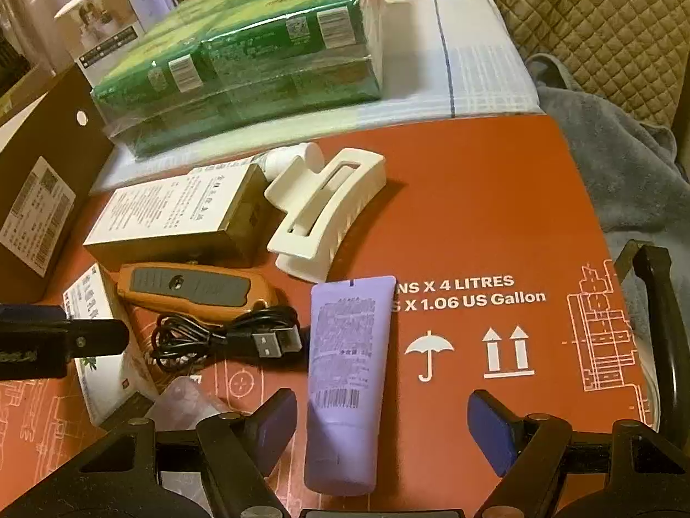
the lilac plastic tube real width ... 33 millimetres
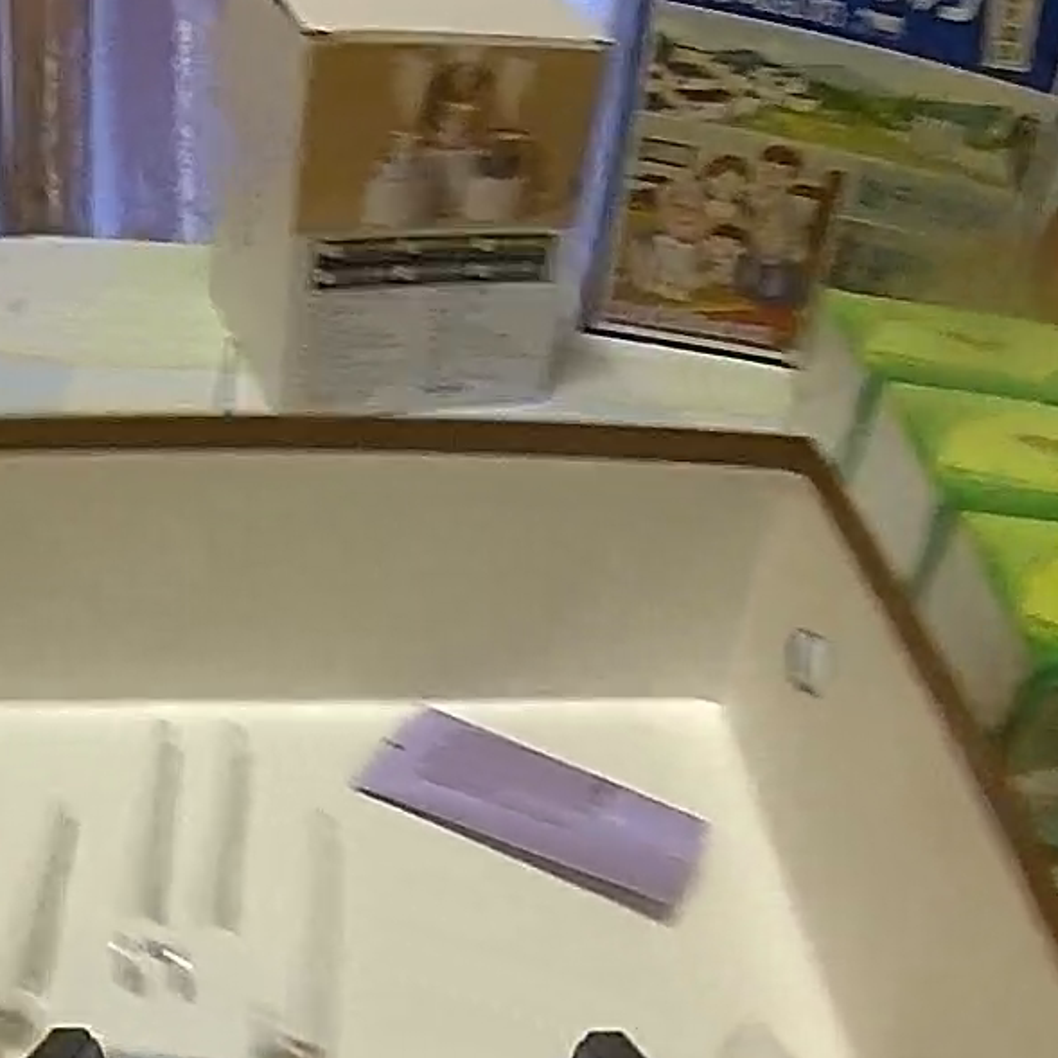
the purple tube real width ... 37 millimetres
